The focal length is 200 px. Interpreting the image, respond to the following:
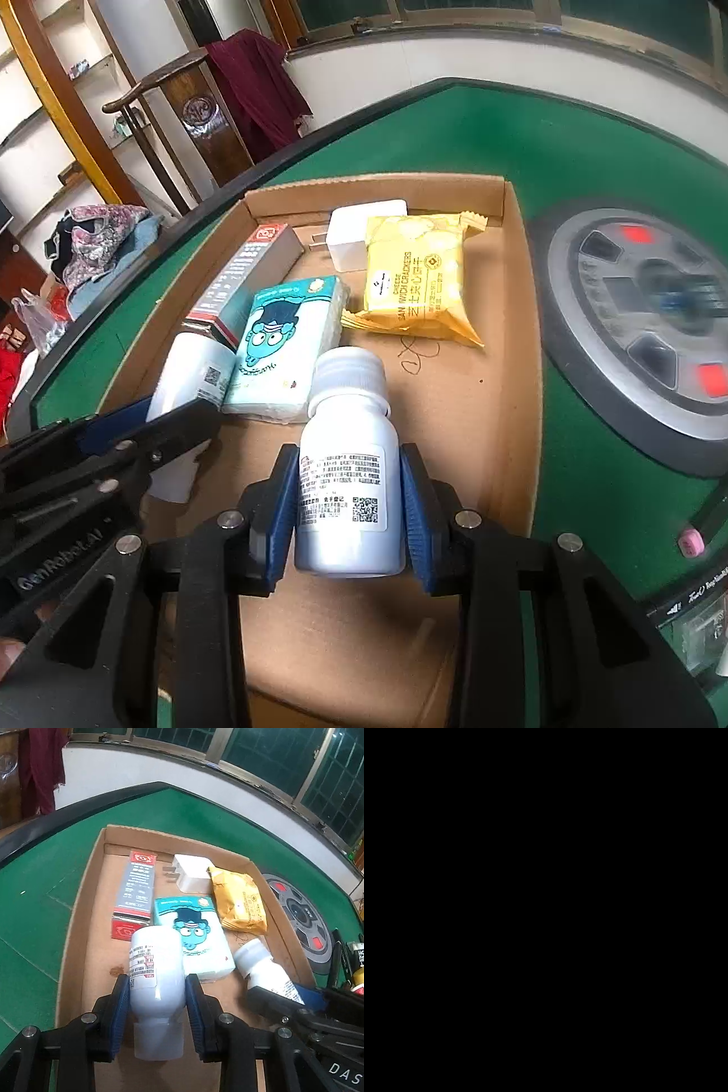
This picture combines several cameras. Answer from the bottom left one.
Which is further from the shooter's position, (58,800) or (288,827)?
(58,800)

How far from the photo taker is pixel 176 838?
229 mm

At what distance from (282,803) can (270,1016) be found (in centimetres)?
133.2

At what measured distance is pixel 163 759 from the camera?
3.400ft

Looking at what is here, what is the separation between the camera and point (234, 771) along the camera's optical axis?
107.8 centimetres

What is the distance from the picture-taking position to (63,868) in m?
0.185

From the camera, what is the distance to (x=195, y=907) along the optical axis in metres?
0.173

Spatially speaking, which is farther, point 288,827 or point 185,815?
point 288,827

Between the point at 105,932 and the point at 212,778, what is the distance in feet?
4.196

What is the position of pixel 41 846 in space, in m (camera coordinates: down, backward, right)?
(-0.085, -0.198, -0.172)

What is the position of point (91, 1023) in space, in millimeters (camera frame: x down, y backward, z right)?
(45, -65, -35)

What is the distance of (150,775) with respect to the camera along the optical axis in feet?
3.671

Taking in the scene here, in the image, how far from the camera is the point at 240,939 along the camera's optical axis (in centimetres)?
20.0

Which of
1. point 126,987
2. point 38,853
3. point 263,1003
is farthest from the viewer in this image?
point 38,853

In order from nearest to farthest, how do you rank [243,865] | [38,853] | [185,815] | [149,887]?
1. [149,887]
2. [38,853]
3. [243,865]
4. [185,815]

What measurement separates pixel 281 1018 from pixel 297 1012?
1.1 cm

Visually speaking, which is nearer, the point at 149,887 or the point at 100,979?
the point at 100,979

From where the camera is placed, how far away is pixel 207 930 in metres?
0.161

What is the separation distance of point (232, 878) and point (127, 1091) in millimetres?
207

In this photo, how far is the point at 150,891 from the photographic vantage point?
16.0cm

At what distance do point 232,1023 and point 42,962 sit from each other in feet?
0.426

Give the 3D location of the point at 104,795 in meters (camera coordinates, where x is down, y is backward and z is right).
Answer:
(-0.254, -0.362, -0.156)

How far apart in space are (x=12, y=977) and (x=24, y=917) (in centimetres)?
5.6
